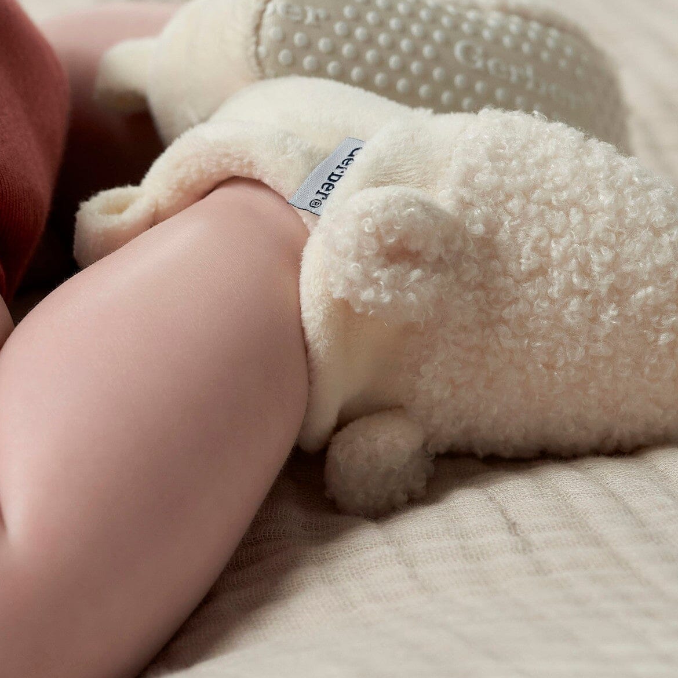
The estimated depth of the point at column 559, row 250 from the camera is 421 millimeters.
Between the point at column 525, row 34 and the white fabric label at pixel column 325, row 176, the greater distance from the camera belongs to the point at column 525, row 34.
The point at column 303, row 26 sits 478 millimeters from the camera.
